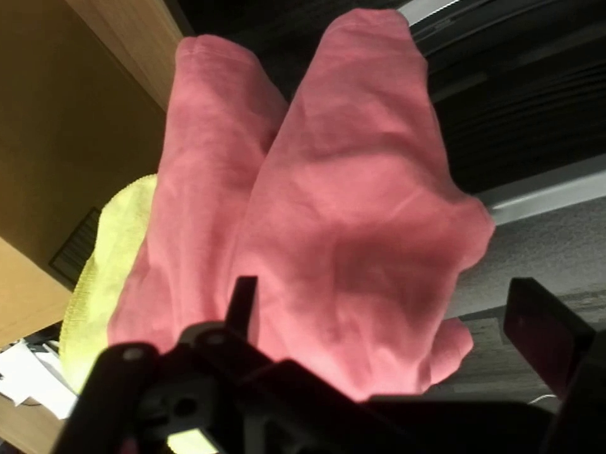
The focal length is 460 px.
How far away from the viewer does the spot at pixel (250, 342) sit? A rough figure will do. Don't use digits.
Twelve centimetres.

pink garment visible?
Yes.

